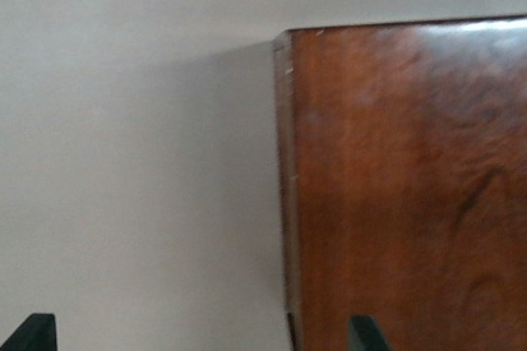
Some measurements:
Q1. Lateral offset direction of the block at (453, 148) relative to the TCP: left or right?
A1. Right for the block at (453, 148).

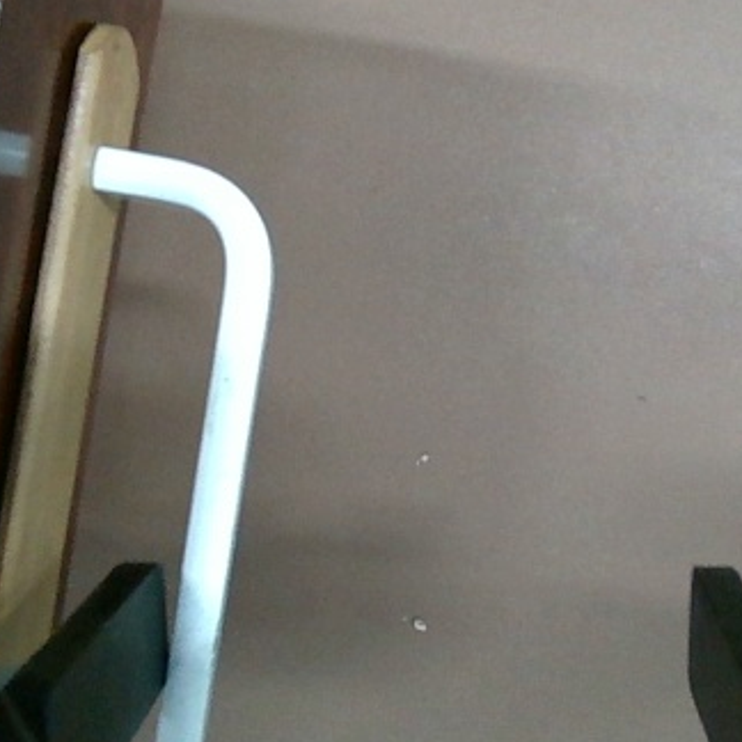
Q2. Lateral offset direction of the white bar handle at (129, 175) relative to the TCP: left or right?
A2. Left for the white bar handle at (129, 175).

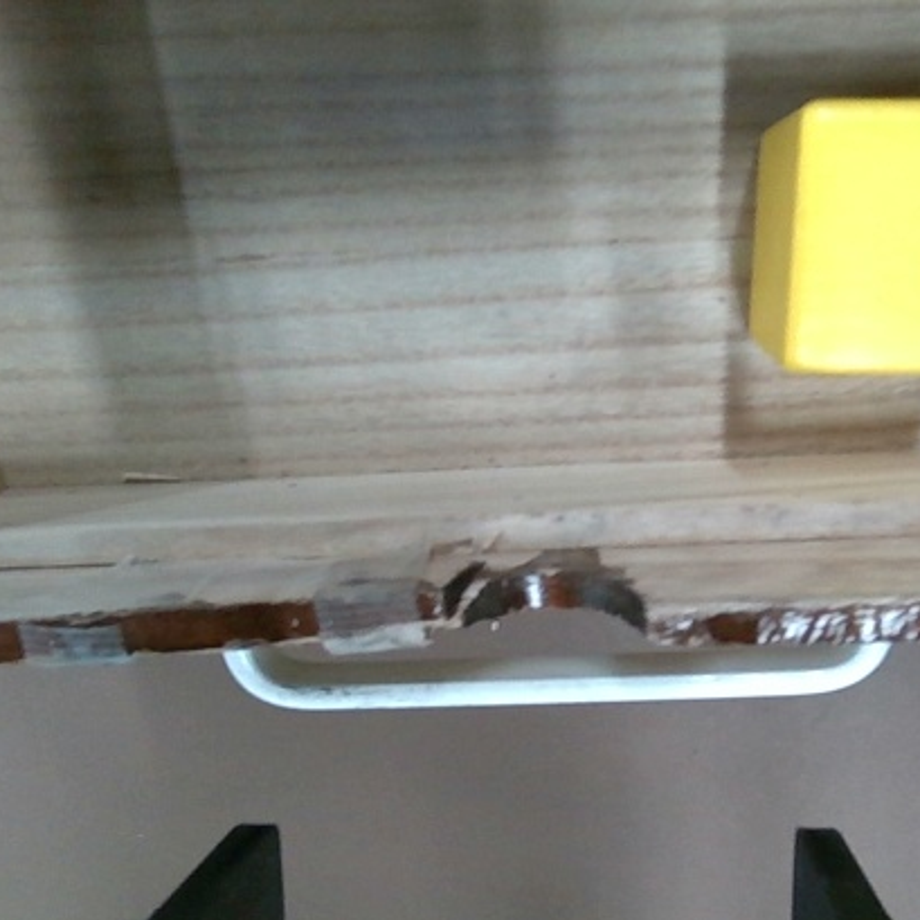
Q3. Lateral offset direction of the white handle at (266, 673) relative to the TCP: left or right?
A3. Left for the white handle at (266, 673).

